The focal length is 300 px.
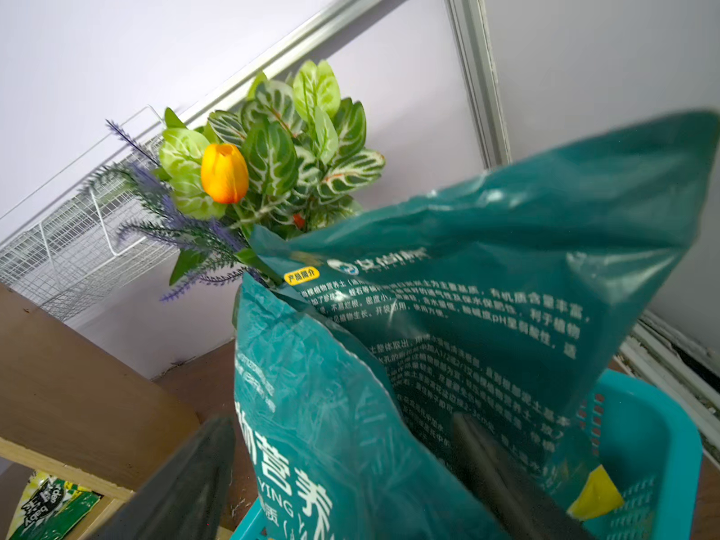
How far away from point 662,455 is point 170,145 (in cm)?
40.8

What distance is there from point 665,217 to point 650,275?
0.046ft

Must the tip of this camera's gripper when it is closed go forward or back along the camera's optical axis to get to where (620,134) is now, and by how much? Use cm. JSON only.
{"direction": "back", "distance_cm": 2.2}

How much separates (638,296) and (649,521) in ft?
0.671

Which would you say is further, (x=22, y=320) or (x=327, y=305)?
(x=22, y=320)

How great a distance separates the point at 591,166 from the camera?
3.05 inches

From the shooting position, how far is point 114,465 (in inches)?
11.78

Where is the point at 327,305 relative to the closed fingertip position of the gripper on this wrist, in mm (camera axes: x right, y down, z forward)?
(-14, -33, 58)

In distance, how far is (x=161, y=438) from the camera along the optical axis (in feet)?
1.337

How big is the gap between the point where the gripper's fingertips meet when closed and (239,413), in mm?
50

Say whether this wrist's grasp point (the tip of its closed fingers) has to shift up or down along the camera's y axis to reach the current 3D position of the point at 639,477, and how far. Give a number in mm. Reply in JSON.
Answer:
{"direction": "down", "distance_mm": 89}

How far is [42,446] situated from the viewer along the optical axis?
24.6 cm

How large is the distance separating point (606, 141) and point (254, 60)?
460 mm

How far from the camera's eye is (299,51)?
40.7 centimetres

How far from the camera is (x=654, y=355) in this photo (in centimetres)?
34.5

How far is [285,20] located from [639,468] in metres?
0.563

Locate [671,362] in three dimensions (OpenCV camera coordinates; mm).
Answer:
(308, 86, 330)

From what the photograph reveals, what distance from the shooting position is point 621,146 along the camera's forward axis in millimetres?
74

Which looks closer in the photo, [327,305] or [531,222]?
[531,222]

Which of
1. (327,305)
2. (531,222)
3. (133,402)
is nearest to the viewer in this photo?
(531,222)

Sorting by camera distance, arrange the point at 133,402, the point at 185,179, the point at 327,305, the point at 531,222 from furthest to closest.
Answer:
the point at 133,402, the point at 185,179, the point at 327,305, the point at 531,222

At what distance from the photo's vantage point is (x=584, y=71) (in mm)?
328

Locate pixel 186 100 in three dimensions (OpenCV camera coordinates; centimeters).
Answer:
(-26.1, -23.7, 42.9)

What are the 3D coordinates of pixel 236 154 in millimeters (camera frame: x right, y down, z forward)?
(-92, -80, 215)

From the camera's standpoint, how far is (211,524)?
0.079m

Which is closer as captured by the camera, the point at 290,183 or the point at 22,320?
the point at 290,183

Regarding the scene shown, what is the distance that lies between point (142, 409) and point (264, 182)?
1.313 ft
